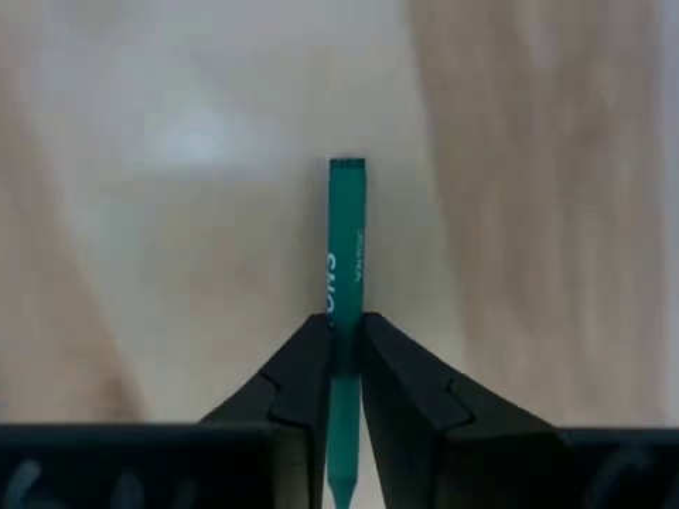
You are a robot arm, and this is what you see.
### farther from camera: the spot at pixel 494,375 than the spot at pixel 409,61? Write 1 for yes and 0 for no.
1

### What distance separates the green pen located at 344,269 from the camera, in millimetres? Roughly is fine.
Estimated at 101 mm.

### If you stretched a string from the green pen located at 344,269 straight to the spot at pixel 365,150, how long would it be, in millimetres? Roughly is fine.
Around 26 mm.

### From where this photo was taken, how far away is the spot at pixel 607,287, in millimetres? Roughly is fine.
Depth: 109 mm.

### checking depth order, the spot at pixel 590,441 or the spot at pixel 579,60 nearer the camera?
Going with the spot at pixel 590,441.

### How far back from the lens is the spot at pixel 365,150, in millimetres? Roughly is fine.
Estimated at 100 mm.

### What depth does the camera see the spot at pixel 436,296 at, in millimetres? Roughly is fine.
Depth: 110 mm.

